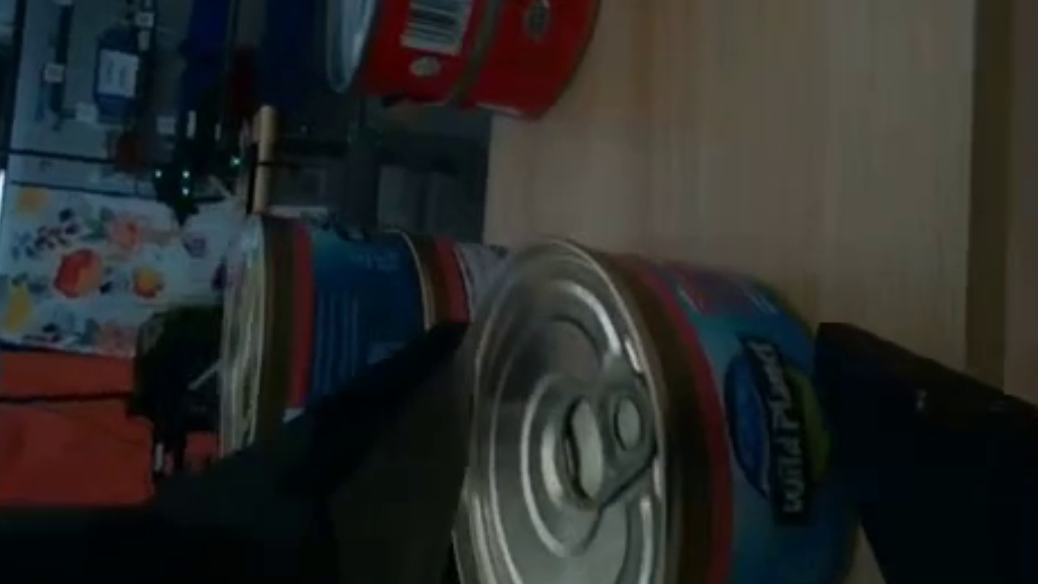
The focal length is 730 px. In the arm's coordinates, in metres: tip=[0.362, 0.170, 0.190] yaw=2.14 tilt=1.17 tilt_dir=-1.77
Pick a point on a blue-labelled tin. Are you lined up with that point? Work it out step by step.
Blue-labelled tin: at (655, 463)
Going straight down, the gripper lands at: (679, 358)
Gap right in the image ≈ -0.002 m
Gap up in the image ≈ -0.015 m
Image right, in the arm's axes = (cos(yaw), sin(yaw)) = (cos(2.14), sin(2.14)) = (-0.539, 0.842)
Image up, in the arm's axes = (-sin(yaw), cos(yaw)) = (-0.842, -0.539)
Move = gap right × image right + gap up × image up = -0.002 × (-0.539, 0.842) + (-0.015) × (-0.842, -0.539) = (0.014, 0.006) m
Target = tip + move = (0.362, 0.170) + (0.014, 0.006) = (0.376, 0.176) m
Length of the move = √(0.014² + 0.006²) = 0.015 m
Lined up (within 0.02 m)? 0.015 < 0.02, so yes
